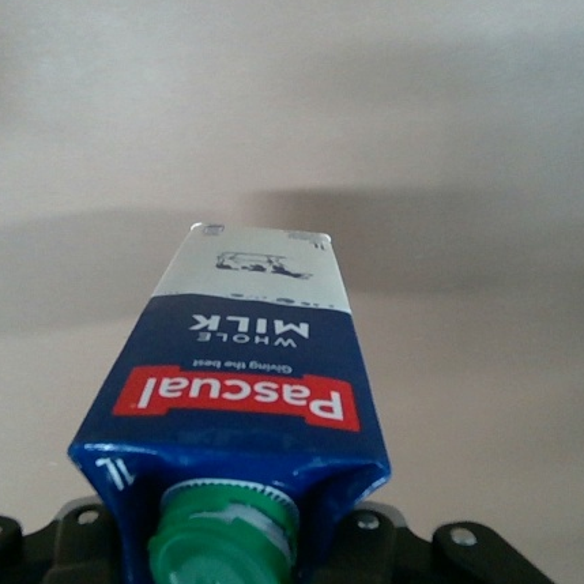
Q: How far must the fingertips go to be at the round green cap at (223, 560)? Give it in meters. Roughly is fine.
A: 0.06
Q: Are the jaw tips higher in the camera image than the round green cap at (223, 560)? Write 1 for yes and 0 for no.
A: 1
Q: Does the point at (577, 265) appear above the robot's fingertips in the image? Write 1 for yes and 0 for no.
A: 1
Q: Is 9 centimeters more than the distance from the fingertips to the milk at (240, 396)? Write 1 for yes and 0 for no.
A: 1
